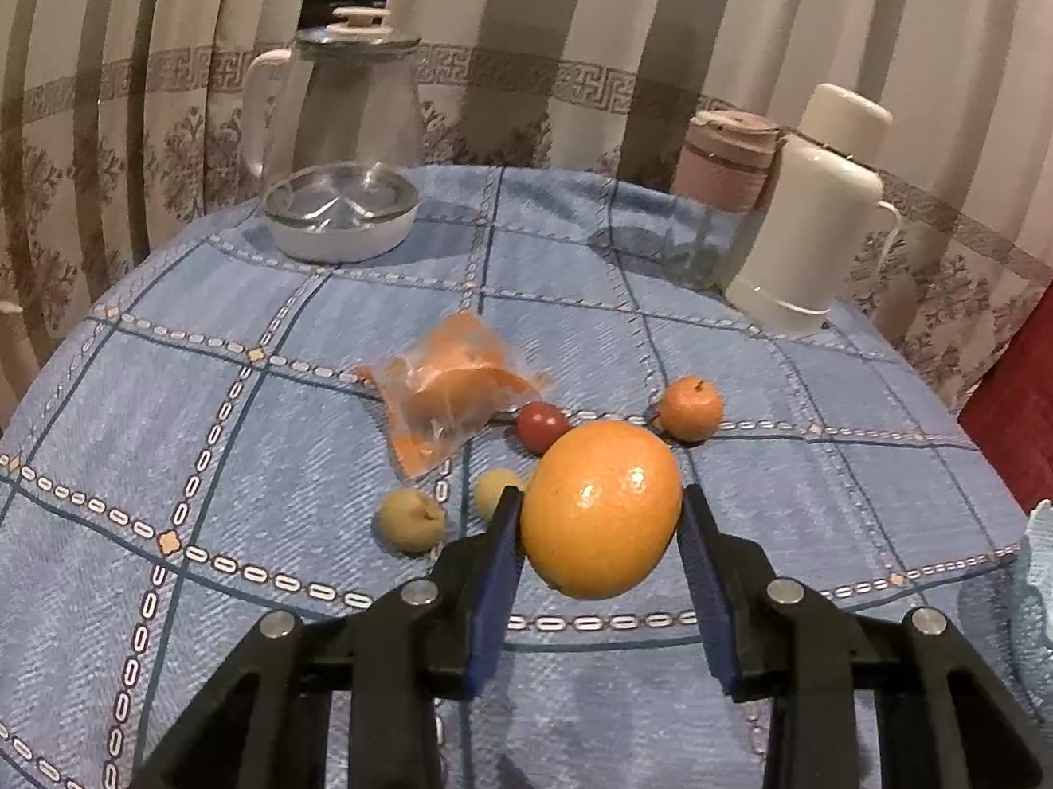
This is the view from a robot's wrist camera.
### Which side of the photo is the mandarin seen at (691,408) not on, left or right?
A. left
B. right
A

### Which side of the bagged orange lot, right or left from the camera's view, is nearer to the mandarin seen at (691,408) for a hand to reach in?
A. right
B. left
A

